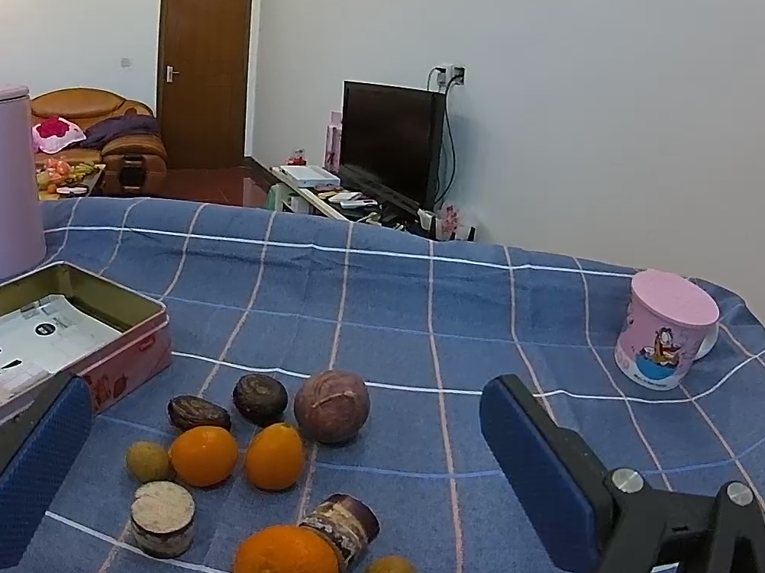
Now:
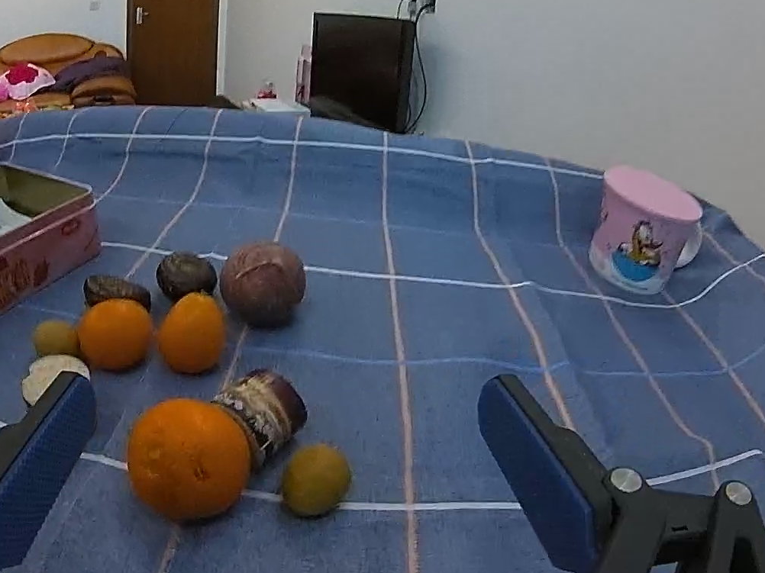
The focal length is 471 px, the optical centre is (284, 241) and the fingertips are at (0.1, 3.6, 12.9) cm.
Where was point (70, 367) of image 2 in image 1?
[175, 494]
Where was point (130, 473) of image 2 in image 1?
out of view
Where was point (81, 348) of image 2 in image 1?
[174, 469]
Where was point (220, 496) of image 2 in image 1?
out of view
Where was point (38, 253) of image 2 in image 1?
[118, 369]
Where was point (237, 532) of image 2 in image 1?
out of view
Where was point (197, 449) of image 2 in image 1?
[302, 570]
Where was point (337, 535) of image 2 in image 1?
out of view
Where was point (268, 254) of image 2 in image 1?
[340, 386]
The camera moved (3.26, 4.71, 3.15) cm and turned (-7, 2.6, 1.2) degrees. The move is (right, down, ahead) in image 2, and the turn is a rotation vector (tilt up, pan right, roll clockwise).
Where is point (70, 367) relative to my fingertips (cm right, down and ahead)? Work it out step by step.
Same point in image 1: (175, 494)
Lens distortion: too large to triangulate
Depth by eye ≈ 18.9 cm
Right of the camera ≈ -9.5 cm
Down from the camera ≈ 5.6 cm
Offset = (right, down, depth) − fingertips = (-9.5, 5.6, 18.9) − (0.1, 3.6, 12.9) = (-9.6, 2.0, 6.0) cm
Between the fingers? no
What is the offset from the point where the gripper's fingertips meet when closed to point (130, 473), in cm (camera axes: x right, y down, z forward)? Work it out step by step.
Same point in image 1: out of view, so can't triangulate
Depth by eye ≈ 15.1 cm
Right of the camera ≈ -5.6 cm
Down from the camera ≈ 8.5 cm
Offset = (right, down, depth) − fingertips = (-5.6, 8.5, 15.1) − (0.1, 3.6, 12.9) = (-5.7, 4.9, 2.2) cm
Between the fingers? no
